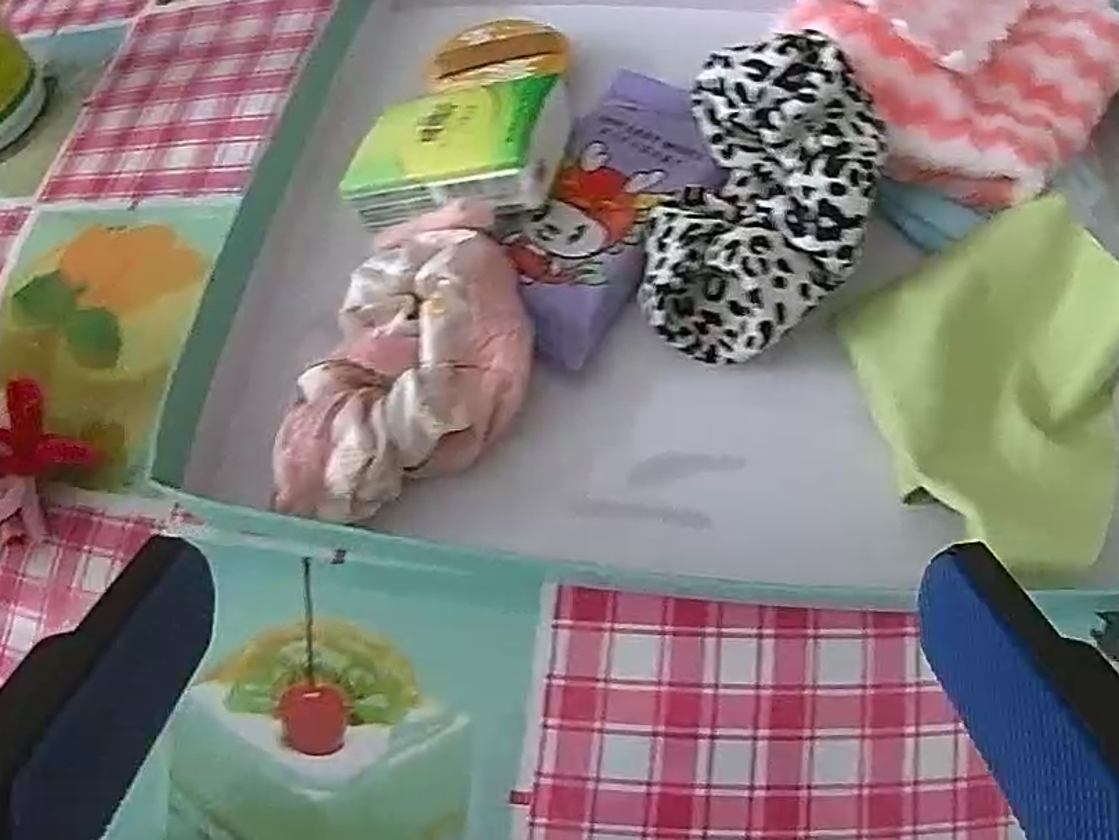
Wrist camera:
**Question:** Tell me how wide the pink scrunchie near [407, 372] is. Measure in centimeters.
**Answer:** Approximately 5.2 centimeters.

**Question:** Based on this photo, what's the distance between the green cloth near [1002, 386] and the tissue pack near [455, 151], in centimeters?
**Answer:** Roughly 16.8 centimeters in a straight line.

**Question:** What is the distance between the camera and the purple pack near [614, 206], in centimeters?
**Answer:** It's about 25.1 centimeters away.

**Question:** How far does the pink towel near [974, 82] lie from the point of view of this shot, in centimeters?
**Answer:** I'd estimate 22.4 centimeters.

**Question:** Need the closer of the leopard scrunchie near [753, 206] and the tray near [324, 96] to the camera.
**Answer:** The nearer one is the leopard scrunchie.

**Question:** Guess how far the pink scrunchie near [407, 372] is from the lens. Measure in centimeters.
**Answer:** Looks like 22.0 centimeters.

